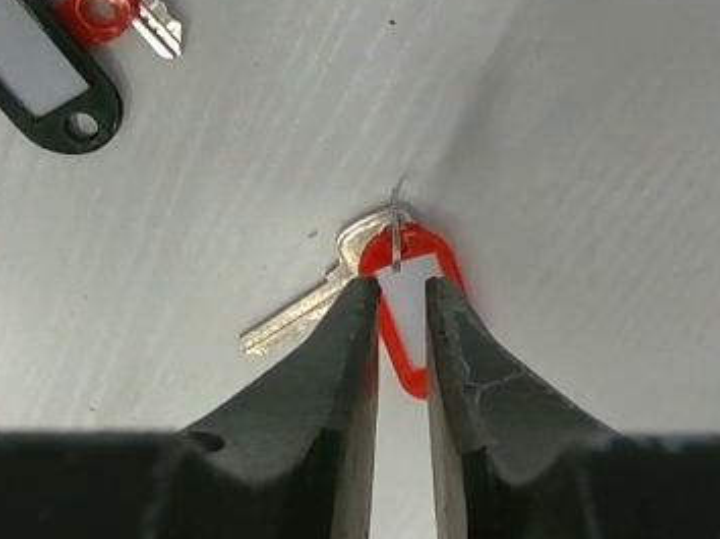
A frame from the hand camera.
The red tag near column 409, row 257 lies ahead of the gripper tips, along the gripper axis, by 0.02 metres.
